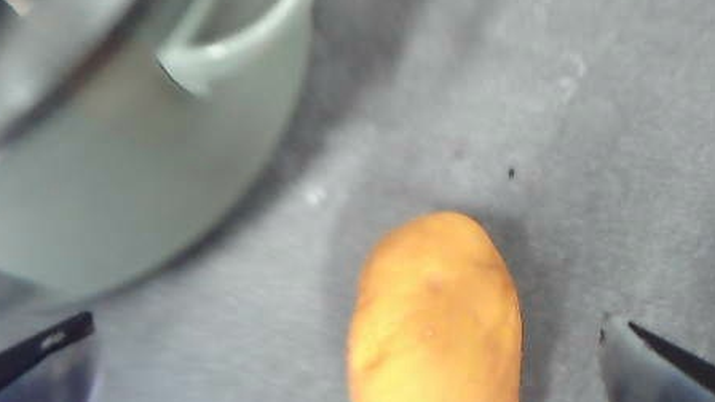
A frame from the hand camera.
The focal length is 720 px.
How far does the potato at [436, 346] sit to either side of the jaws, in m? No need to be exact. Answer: 0.03 metres to the right to line up with the potato at [436, 346].
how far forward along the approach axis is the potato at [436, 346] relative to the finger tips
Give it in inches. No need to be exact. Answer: It's 3 inches.
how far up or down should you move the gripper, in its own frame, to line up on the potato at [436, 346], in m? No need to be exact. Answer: The gripper's vertical error to the potato at [436, 346], expressed in its own frame, is 0.06 metres down.
